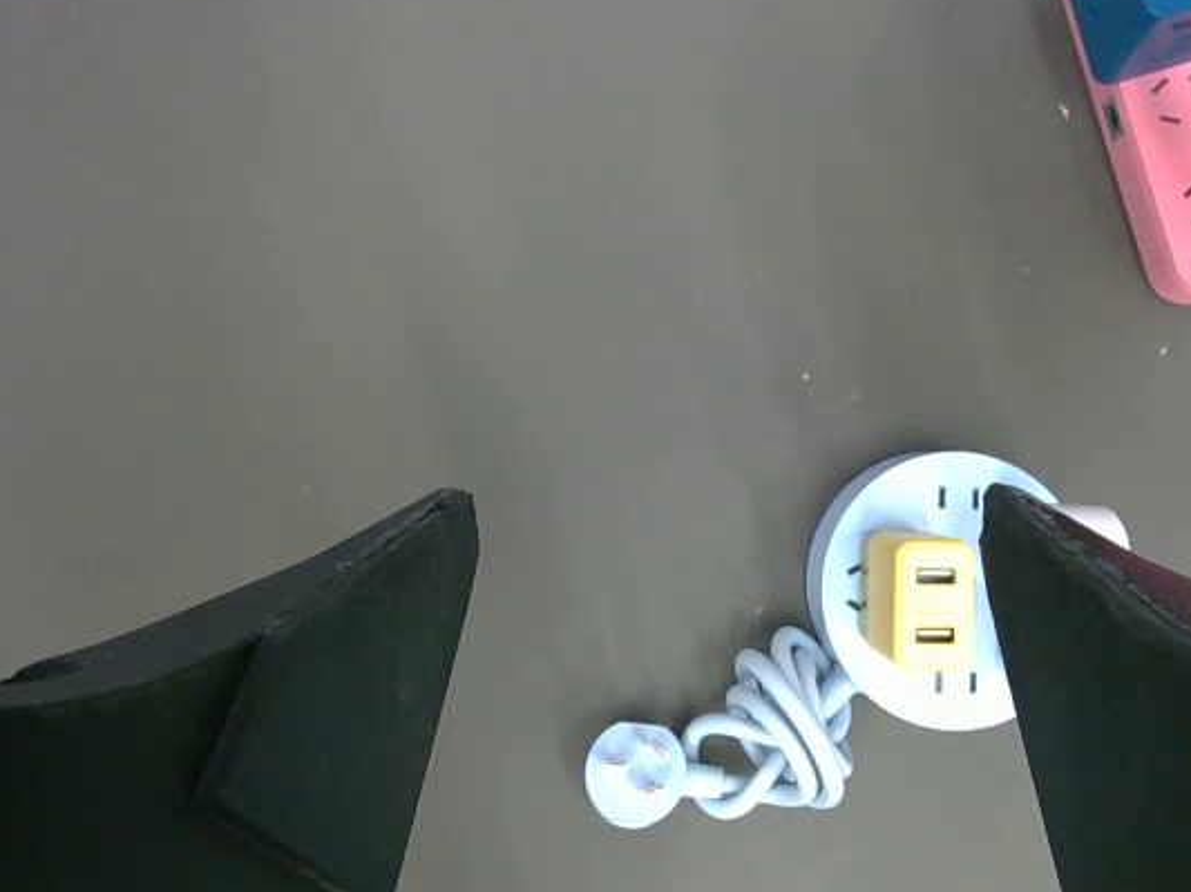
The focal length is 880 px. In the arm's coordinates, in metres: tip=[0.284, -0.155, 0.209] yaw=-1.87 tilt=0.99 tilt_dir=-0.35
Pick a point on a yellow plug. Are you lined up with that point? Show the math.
Yellow plug: at (919, 573)
Where the gripper would land, going straight down: (694, 506)
Offset right in the picture ≈ 0.068 m
Offset up in the picture ≈ -0.021 m
Picture right, in the arm's axes = (cos(yaw), sin(yaw)) = (cos(-1.87), sin(-1.87)) = (-0.295, -0.956)
Picture up, in the arm's axes = (-sin(yaw), cos(yaw)) = (0.956, -0.295)
Move = offset right × picture right + offset up × picture up = 0.068 × (-0.295, -0.956) + (-0.021) × (0.956, -0.295) = (-0.040, -0.059) m
New position = tip + move = (0.284, -0.155) + (-0.040, -0.059) = (0.244, -0.214) m
Length of the move = √((-0.040)² + (-0.059)²) = 0.071 m
Lined up (within 0.02 m)? 0.071 ≥ 0.02, so no
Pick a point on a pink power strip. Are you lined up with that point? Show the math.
Pink power strip: at (1178, 128)
Where the gripper would land, going straight down: (694, 506)
Offset right in the picture ≈ 0.182 m
Offset up in the picture ≈ 0.142 m
Picture right, in the arm's axes = (cos(yaw), sin(yaw)) = (cos(-1.87), sin(-1.87)) = (-0.295, -0.956)
Picture up, in the arm's axes = (-sin(yaw), cos(yaw)) = (0.956, -0.295)
Move = offset right × picture right + offset up × picture up = 0.182 × (-0.295, -0.956) + 0.142 × (0.956, -0.295) = (0.082, -0.216) m
New position = tip + move = (0.284, -0.155) + (0.082, -0.216) = (0.366, -0.371) m
Length of the move = √(0.082² + (-0.216)²) = 0.231 m
Lined up (within 0.02 m)? 0.231 ≥ 0.02, so no
